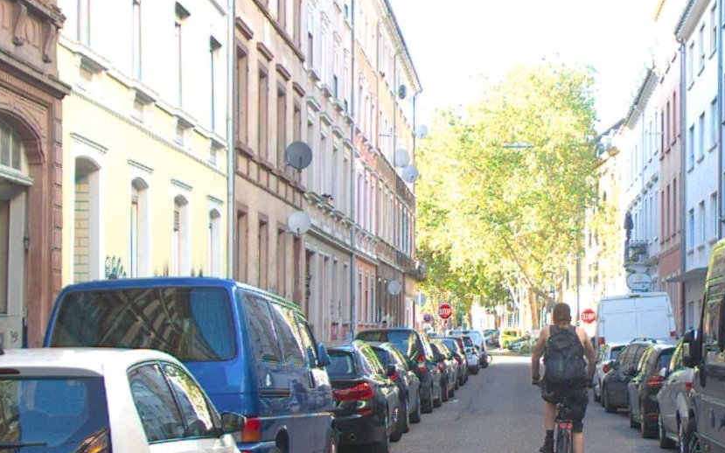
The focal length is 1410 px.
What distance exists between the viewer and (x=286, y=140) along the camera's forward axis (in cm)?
3705

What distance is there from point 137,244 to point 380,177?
1482 inches

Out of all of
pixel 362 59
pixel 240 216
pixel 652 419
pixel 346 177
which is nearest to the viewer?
pixel 652 419

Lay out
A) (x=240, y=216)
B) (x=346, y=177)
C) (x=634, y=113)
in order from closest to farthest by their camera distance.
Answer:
(x=240, y=216)
(x=346, y=177)
(x=634, y=113)

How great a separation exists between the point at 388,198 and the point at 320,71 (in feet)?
72.0

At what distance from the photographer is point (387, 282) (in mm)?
64423

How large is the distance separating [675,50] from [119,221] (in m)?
35.8

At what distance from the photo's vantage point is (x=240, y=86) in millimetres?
31954

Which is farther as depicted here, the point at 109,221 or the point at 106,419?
the point at 109,221

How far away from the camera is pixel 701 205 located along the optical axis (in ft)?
149

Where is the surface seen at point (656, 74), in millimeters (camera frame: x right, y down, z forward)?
(12288, -6088, 58724)

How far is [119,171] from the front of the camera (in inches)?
863

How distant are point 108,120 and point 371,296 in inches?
1411

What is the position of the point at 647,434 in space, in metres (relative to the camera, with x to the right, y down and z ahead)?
(4.47, 3.11, 21.81)

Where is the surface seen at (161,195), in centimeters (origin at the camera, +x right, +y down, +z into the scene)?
(-332, -48, 2435)

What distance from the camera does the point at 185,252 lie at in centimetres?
2628

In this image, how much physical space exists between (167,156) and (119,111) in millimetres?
2869

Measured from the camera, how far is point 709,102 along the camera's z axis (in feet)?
142

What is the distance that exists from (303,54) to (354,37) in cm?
1206

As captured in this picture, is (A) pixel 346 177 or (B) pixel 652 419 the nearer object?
(B) pixel 652 419

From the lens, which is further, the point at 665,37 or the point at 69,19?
the point at 665,37

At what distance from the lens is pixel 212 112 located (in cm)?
2917

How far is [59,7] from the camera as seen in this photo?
19276mm
